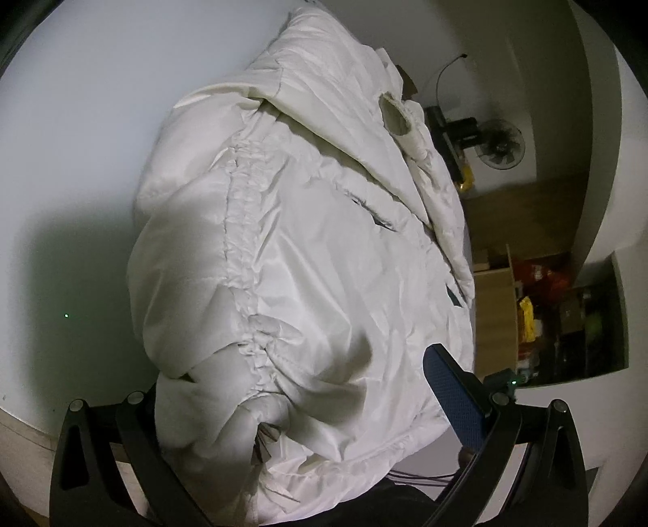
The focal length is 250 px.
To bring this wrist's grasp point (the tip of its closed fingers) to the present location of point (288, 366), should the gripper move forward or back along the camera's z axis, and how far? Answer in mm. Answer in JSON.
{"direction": "back", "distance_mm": 23}

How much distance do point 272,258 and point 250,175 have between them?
4.5 cm

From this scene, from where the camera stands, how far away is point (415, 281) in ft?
0.837

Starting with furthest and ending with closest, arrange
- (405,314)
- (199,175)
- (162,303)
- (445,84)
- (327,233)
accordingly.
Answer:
(445,84)
(405,314)
(327,233)
(199,175)
(162,303)

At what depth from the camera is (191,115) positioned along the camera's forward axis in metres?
0.092

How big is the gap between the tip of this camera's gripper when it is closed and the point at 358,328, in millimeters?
31

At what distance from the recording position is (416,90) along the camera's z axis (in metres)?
1.326

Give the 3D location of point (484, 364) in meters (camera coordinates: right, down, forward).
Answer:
(1.196, 0.675, 1.468)

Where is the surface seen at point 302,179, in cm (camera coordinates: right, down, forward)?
(-1.2, -5.8, 14.8)

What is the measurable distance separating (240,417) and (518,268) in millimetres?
2261

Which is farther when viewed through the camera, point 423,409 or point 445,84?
point 445,84

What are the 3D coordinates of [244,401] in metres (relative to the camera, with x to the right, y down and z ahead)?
(-0.030, 0.049, 0.083)

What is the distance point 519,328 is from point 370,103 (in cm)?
190.9

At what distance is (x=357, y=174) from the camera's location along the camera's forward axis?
0.198 metres

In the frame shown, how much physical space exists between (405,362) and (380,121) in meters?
0.268

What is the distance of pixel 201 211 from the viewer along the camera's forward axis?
0.307 ft

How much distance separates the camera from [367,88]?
9.62 inches

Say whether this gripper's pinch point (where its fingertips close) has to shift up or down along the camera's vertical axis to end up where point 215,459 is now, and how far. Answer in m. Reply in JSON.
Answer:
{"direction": "down", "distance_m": 0.028}

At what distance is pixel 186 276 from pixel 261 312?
37 millimetres

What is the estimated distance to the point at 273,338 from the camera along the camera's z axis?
106 mm

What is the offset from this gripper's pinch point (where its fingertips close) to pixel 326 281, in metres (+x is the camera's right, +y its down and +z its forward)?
(0.003, -0.030, 0.012)

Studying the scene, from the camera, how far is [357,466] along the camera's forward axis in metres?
0.142

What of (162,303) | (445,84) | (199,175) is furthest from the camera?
(445,84)

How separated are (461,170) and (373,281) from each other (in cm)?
197.0

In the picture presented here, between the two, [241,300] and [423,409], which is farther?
[423,409]

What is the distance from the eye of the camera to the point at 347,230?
17.1 centimetres

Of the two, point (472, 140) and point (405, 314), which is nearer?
point (405, 314)
